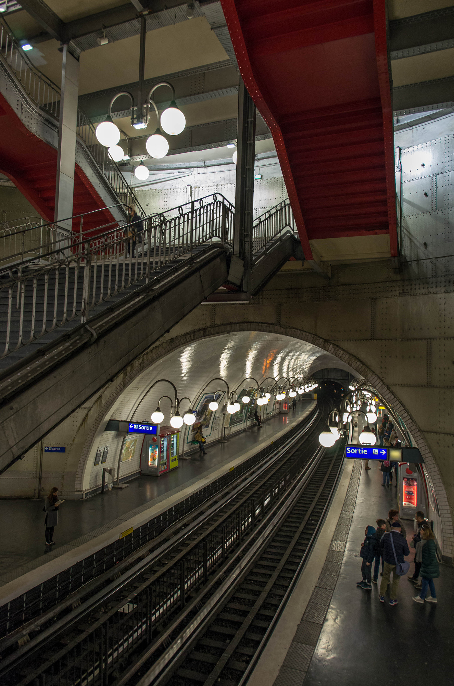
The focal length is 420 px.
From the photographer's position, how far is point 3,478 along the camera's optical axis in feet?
41.6

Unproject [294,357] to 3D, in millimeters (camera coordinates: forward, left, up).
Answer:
(24563, -3945, -841)

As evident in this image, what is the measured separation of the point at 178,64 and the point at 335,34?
7.70 m

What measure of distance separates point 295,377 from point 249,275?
2847 cm

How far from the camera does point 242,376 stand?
21571mm

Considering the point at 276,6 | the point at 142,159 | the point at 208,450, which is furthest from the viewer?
the point at 208,450

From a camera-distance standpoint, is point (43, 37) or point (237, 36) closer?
point (237, 36)

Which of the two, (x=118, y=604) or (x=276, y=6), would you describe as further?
(x=118, y=604)

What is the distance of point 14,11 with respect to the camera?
32.5 feet

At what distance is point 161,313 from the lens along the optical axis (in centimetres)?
564

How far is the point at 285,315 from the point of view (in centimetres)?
1117

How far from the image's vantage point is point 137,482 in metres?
14.8

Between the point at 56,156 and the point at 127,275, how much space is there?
5873 millimetres

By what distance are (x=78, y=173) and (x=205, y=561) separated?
10472 millimetres

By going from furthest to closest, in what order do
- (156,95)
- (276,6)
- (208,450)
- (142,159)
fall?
(208,450), (142,159), (156,95), (276,6)

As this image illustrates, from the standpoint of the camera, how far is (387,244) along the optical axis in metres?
9.50

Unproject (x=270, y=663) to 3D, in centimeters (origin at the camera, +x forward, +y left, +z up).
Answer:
(543, -56, -416)

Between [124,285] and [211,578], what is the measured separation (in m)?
5.96

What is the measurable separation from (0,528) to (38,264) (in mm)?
6533

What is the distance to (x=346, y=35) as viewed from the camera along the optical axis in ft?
16.2

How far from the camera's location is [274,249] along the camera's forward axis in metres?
8.98

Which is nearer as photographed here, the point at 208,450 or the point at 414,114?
the point at 414,114

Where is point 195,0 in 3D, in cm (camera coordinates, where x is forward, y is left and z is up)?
(850, 64, 692)
